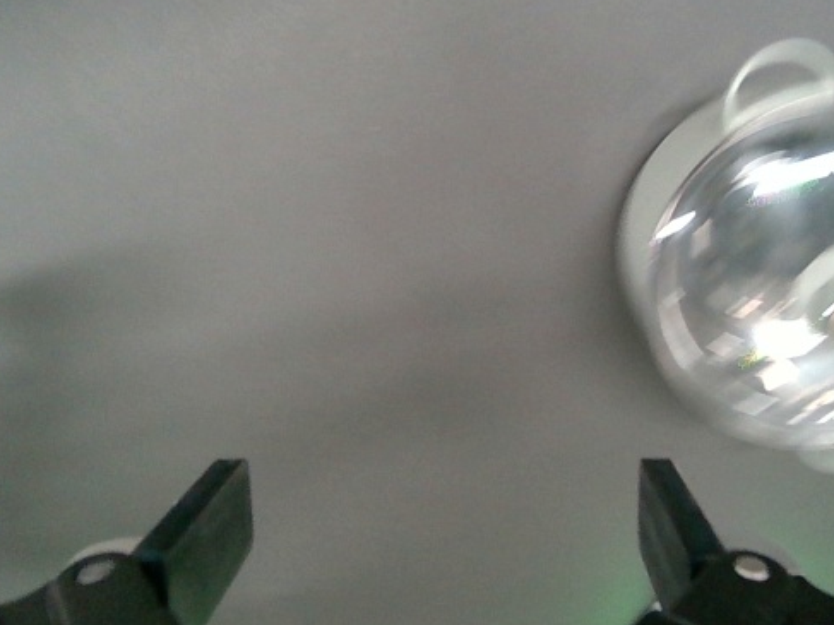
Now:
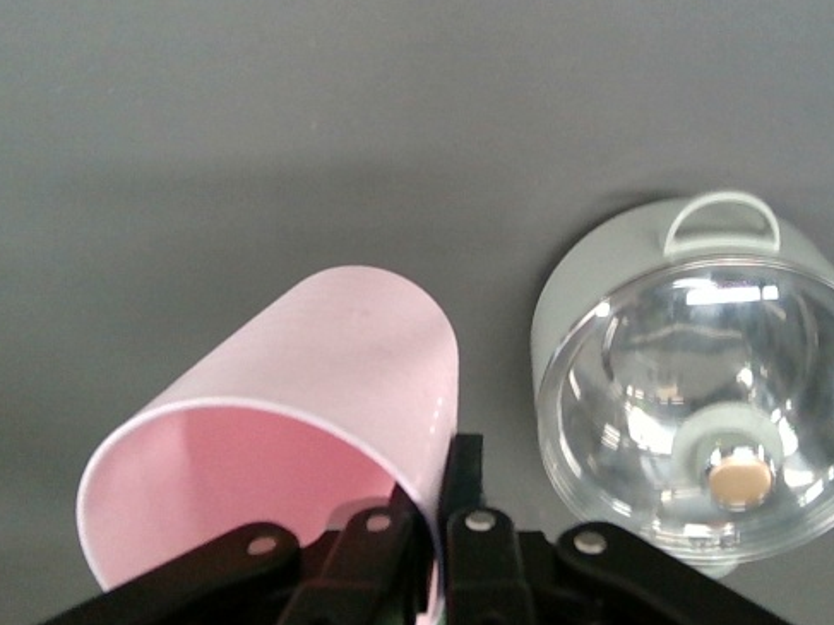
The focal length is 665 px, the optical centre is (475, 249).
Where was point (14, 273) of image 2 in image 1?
[142, 343]
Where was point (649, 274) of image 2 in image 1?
[722, 145]
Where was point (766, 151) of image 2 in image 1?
[802, 27]
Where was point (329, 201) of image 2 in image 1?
[405, 194]
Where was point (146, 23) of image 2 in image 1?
[211, 78]
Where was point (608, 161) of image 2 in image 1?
[653, 82]
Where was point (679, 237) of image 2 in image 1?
[741, 105]
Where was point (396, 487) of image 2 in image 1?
moved
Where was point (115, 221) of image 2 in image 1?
[220, 269]
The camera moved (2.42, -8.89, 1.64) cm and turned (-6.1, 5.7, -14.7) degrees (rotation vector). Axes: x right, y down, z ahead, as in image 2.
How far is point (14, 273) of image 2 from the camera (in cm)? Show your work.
In image 1: (142, 343)
Lens distortion: small
Without the rotation = (142, 343) rotated by (6.1, -5.7, 14.7) degrees = (51, 175)
Parallax in y = 175 - 273 = -98 px
Pixels from centre = 175 - 249 = -74 px
Depth = (focal length · move down - pixels from centre · move ahead) / parallax = (665 · (-8.89) - (-74) · 1.64) / (-98) = (-5911.85 - (-121.36)) / (-98) = -5790.49 / (-98) = 59.1 cm
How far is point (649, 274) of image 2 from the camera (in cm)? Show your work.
In image 1: (722, 145)
Lens distortion: small
Without the rotation = (722, 145) rotated by (6.1, -5.7, 14.7) degrees = (680, 134)
Parallax in y = 134 - 274 = -140 px
Pixels from centre = 134 - 249 = -115 px
Depth = (focal length · move down - pixels from centre · move ahead) / parallax = (665 · (-8.89) - (-115) · 1.64) / (-140) = (-5911.85 - (-188.6)) / (-140) = -5723.25 / (-140) = 40.9 cm
